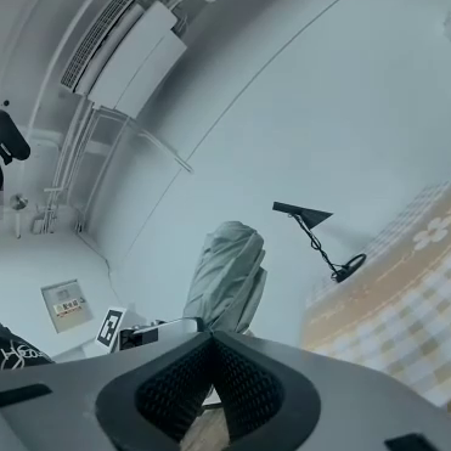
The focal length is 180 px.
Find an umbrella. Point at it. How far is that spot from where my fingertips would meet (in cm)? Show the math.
Where the fingertips would meet: at (201, 328), depth ≈ 10.7 cm
Umbrella: at (226, 274), depth ≈ 19.7 cm
Forward = object depth − fingertip depth = 19.7 − 10.7 = 9.0 cm
Right of the fingertips ≈ 2.2 cm
Down from the fingertips ≈ -1.8 cm
Distance = √(forward² + right² + down²) = √(9.0² + 2.2² + (-1.8)²) = 9.4 cm
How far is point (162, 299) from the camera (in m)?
1.893
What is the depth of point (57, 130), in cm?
142.8
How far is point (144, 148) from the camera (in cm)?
182.2
